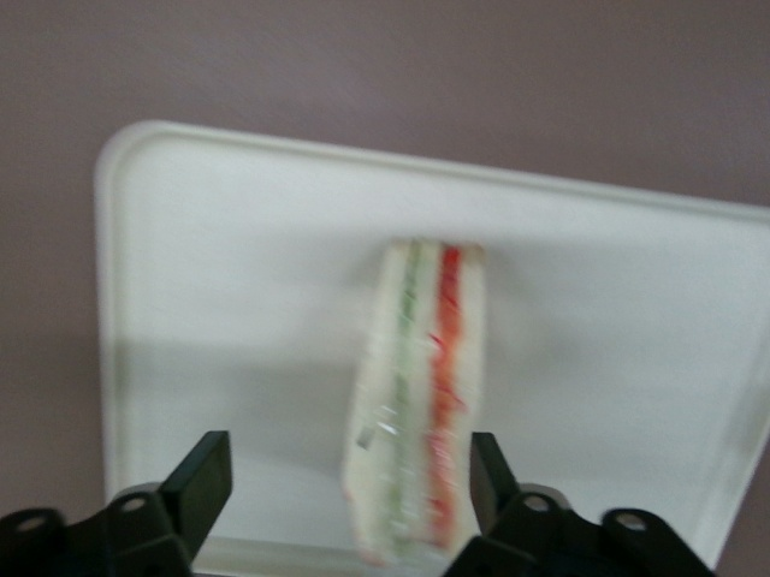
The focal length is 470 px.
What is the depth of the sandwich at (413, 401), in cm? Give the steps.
Real size: about 6.1 cm
Opposite edges: (353, 399), (479, 404)
Size in the image = sqrt((479 - 353)^2 + (404 - 399)^2) = 126 px
Depth = focal length * real size / size in the image = 470 * 6.1 / 126 = 22.8 cm
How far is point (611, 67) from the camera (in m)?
0.23
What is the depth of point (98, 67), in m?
0.23
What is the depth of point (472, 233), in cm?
24.8
